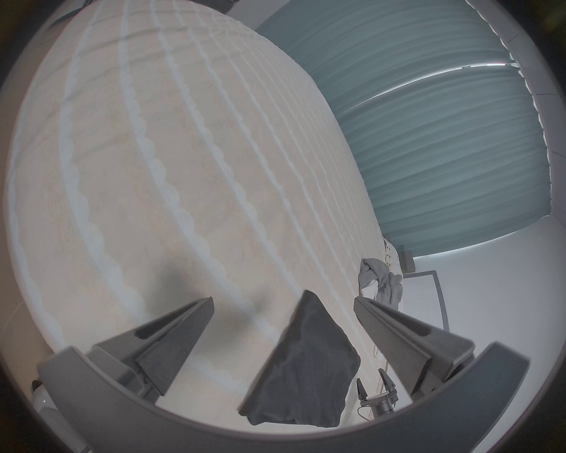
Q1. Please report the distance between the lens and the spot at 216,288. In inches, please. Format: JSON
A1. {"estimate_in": 5.4}

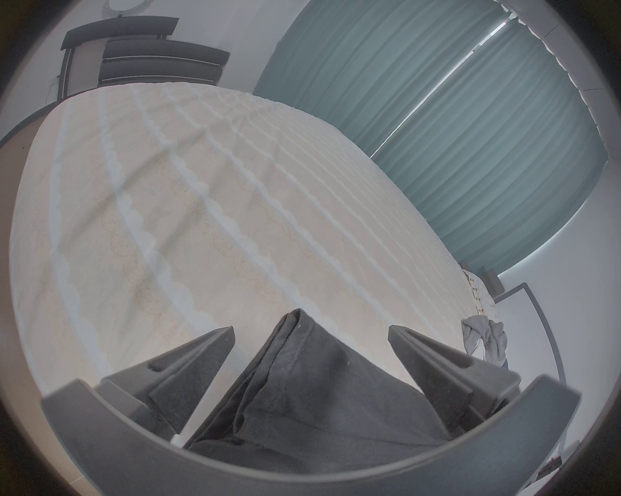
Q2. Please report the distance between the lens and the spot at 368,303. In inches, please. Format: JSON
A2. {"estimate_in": 8.3}

